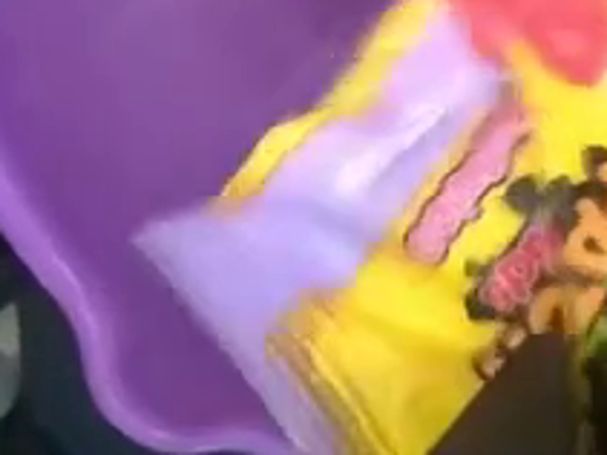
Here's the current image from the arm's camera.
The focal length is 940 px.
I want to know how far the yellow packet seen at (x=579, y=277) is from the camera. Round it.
10cm
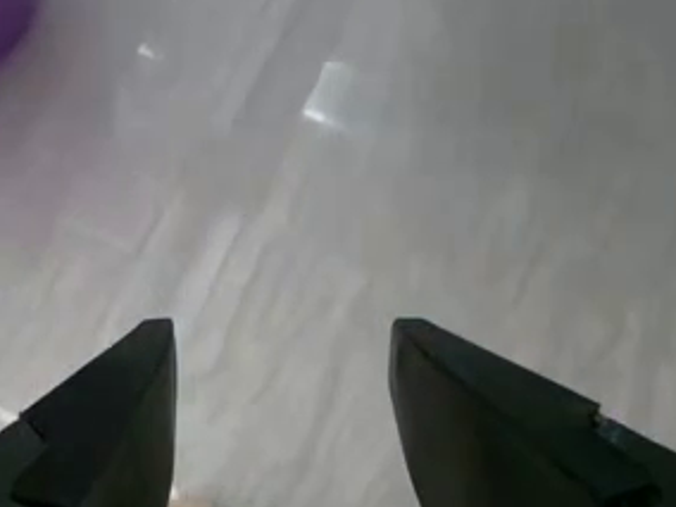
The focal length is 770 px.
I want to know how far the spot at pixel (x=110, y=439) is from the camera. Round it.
7cm
